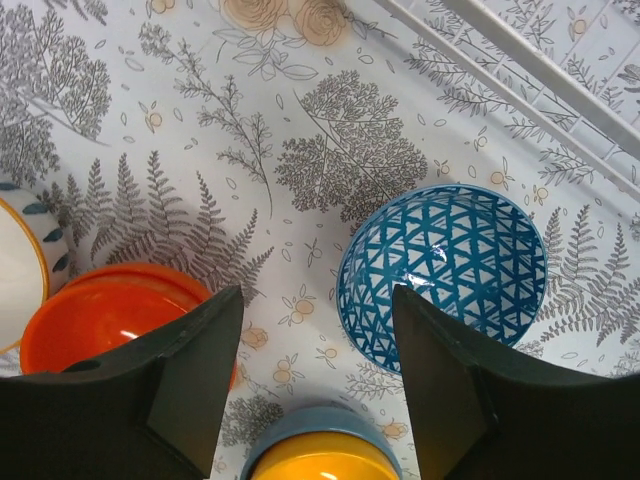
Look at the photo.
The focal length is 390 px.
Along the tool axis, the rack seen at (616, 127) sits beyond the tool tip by 0.048 m.
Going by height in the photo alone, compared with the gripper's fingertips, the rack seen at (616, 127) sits higher.
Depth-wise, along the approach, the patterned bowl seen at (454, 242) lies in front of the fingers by 0.085 m.
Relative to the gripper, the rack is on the right.
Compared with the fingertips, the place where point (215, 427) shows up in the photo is lower.
